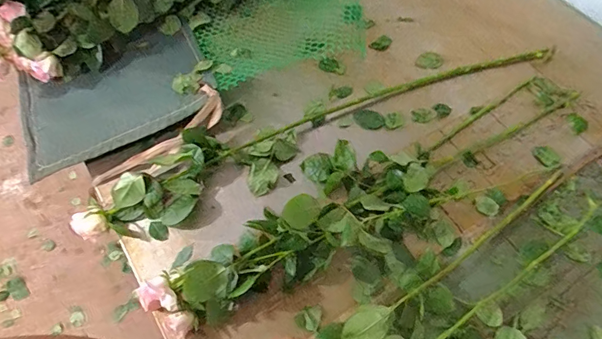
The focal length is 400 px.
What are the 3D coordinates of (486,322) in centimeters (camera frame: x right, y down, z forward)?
(25.5, 21.0, 54.1)

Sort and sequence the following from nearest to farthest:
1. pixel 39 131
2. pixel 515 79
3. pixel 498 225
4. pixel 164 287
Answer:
pixel 164 287
pixel 498 225
pixel 39 131
pixel 515 79

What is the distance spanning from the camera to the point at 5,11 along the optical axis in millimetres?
638

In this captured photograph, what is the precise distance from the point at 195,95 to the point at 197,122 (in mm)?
53

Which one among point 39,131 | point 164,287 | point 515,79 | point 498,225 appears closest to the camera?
point 164,287

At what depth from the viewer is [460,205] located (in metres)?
0.626

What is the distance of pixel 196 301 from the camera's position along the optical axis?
51.0 centimetres

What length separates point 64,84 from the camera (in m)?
0.714

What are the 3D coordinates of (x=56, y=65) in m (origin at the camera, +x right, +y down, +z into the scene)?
(-0.420, -0.179, 0.687)

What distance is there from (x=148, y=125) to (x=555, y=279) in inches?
25.94

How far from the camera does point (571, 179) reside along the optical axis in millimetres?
631

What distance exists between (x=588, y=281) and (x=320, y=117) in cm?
47.4

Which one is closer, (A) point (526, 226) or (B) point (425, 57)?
(A) point (526, 226)

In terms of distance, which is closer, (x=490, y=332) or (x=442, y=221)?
(x=490, y=332)

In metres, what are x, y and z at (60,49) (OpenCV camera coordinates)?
(-0.414, -0.205, 0.688)

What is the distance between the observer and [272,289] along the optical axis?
0.564m

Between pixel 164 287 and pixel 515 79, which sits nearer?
pixel 164 287

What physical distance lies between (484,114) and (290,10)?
421mm

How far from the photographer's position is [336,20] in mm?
746

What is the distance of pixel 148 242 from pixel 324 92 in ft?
1.262

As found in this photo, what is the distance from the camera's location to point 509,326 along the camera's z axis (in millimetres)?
536

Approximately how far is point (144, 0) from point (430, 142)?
0.588m

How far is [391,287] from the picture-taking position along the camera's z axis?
1.854 ft
